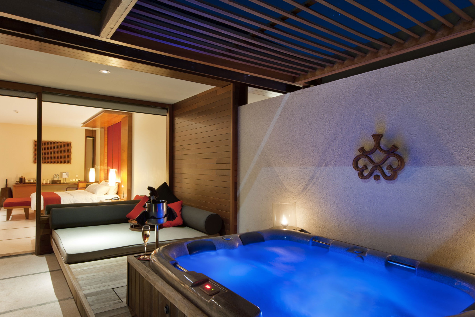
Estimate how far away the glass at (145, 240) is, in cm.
220.8
